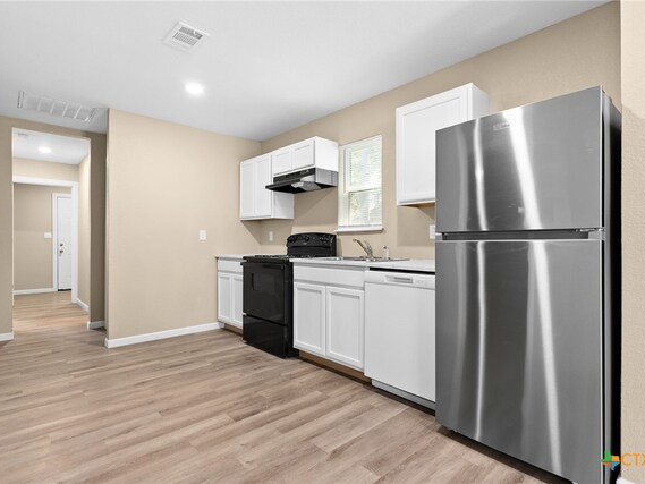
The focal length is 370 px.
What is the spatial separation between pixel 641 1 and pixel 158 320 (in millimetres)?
4604

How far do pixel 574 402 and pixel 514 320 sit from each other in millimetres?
394

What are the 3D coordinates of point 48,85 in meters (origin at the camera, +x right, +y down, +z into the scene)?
(-2.46, -1.40, 3.36)

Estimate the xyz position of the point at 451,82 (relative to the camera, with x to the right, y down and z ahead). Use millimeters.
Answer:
(1033, -1273, 2877)

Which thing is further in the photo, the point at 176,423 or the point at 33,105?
the point at 33,105

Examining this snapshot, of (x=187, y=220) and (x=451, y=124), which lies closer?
(x=451, y=124)

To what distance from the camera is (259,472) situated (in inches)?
68.4

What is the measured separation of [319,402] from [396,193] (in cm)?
177

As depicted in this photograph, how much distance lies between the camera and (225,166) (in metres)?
4.83

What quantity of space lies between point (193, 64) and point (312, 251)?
206 centimetres

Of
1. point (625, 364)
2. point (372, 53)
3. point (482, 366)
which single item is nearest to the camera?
point (625, 364)

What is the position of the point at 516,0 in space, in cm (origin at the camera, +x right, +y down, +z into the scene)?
(114, -142, 211)

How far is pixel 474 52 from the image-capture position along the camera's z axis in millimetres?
2678

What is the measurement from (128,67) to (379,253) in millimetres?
2631

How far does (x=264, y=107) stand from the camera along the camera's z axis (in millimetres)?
3837

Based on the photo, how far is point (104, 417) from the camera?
2.32 meters

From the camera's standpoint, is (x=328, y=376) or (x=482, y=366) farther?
(x=328, y=376)

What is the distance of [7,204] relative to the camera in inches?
170

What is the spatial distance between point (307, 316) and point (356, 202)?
1.27 m

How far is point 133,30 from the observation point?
2490 millimetres

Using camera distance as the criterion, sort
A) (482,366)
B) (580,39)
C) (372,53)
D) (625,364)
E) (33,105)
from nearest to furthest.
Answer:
(625,364)
(482,366)
(580,39)
(372,53)
(33,105)

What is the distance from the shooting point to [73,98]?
3.65m

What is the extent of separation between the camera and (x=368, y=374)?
103 inches
